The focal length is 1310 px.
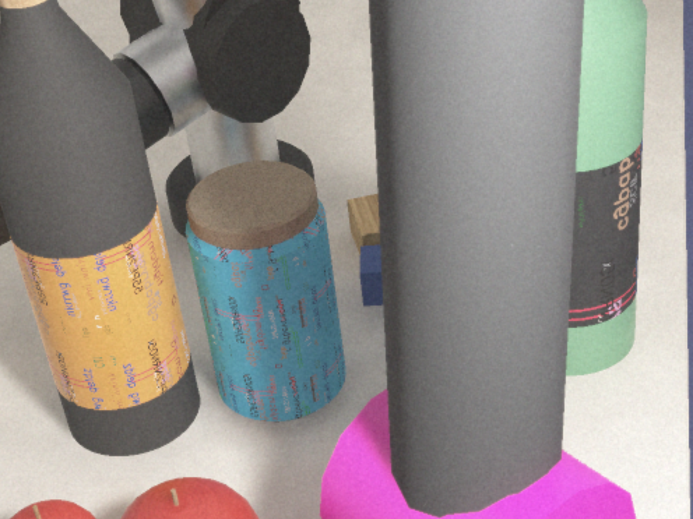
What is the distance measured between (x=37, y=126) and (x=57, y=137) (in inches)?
0.49

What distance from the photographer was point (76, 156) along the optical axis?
703 millimetres

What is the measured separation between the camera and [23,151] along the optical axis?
2.290 ft

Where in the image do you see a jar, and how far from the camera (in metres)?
[266, 289], 0.771 metres

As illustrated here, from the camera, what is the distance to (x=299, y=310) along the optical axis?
2.584ft

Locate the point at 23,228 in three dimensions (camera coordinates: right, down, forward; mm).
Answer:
(-182, -18, 735)

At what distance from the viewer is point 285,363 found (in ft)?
2.640

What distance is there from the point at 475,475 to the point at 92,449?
1.132 feet

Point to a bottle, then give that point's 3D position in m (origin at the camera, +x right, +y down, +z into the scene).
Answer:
[84,221], at (-0.145, -0.021, 0.725)

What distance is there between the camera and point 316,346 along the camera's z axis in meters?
0.810

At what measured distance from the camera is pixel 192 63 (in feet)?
2.931

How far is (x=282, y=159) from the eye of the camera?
1037 millimetres

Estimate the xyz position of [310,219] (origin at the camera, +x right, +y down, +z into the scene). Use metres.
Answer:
(-0.021, -0.023, 0.772)

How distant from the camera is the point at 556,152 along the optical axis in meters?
0.492

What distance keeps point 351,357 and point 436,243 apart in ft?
1.272
